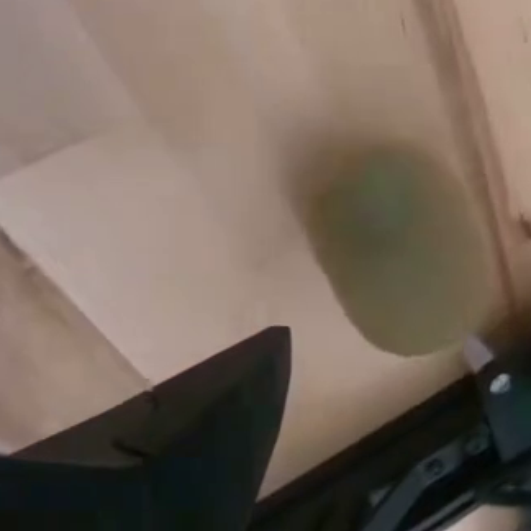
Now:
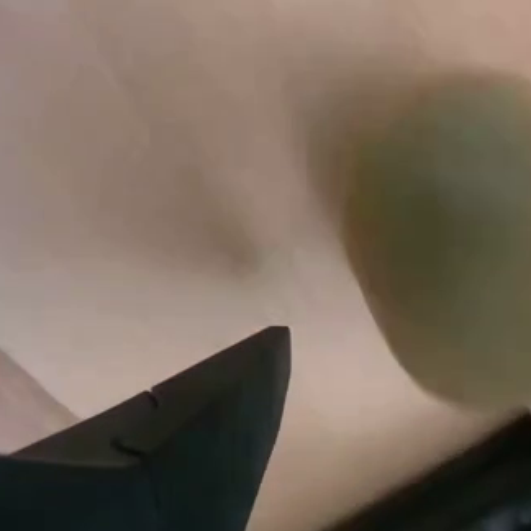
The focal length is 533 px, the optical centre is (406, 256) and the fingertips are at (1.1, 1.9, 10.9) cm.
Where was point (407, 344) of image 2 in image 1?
[362, 319]
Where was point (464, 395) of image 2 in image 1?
[408, 350]
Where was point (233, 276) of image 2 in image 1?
[247, 272]
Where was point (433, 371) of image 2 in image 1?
[381, 334]
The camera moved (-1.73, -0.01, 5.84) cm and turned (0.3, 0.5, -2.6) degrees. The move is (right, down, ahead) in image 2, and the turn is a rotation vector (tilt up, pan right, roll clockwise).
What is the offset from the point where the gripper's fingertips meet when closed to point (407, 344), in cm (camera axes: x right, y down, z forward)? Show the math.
In image 1: (362, 319)
Lens distortion: small
Without the rotation = (362, 319) rotated by (-0.3, -0.5, 2.6) degrees = (354, 320)
Parallax in x = 354 - 407 = -53 px
Pixels from centre = 354 - 406 = -52 px
Depth = (focal length · move right - pixels from centre · move ahead) / parallax = (533 · (-1.73) - (-52) · 5.84) / (-53) = (-922.09 - (-303.68)) / (-53) = -618.41 / (-53) = 11.7 cm
Right of the camera = (x - centre x) · depth / focal length = (407 - 406) · 11.7 / 533 = 0.0 cm
Down from the camera = (y - centre y) · depth / focal length = (344 - 256) · 11.7 / 533 = 1.9 cm
From the fingertips = (right, down, depth) - fingertips = (0.0, 1.9, 11.7) - (1.1, 1.9, 10.9) = (-1.1, 0.0, 0.8) cm
Between the fingers? maybe
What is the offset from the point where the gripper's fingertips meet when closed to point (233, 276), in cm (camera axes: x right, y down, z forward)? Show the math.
In image 1: (247, 272)
Lens distortion: small
Without the rotation = (247, 272) rotated by (-0.3, -0.5, 2.6) degrees = (241, 267)
Parallax in y = 267 - 276 = -9 px, too small to triangulate
Depth ≈ 11.8 cm
Right of the camera = (x - centre x) · depth / focal length = (233 - 406) · 11.8 / 533 = -3.8 cm
Down from the camera = (y - centre y) · depth / focal length = (276 - 256) · 11.8 / 533 = 0.4 cm
From the fingertips = (right, down, depth) - fingertips = (-3.8, 0.4, 11.8) - (1.1, 1.9, 10.9) = (-4.9, -1.5, 0.9) cm
Between the fingers? maybe
